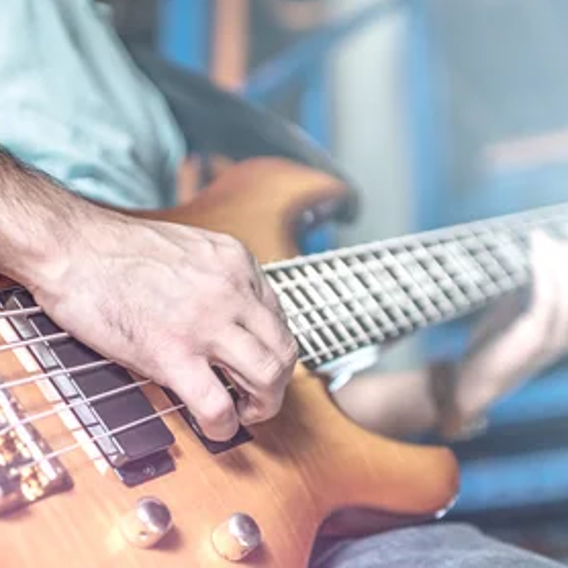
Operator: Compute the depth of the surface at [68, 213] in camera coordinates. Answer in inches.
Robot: 29.2 in
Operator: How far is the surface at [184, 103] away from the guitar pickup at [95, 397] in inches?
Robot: 21.6 in
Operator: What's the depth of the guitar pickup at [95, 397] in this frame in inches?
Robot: 28.1 in
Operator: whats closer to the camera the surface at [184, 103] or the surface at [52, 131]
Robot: the surface at [52, 131]
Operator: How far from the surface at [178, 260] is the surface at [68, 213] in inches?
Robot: 2.5 in
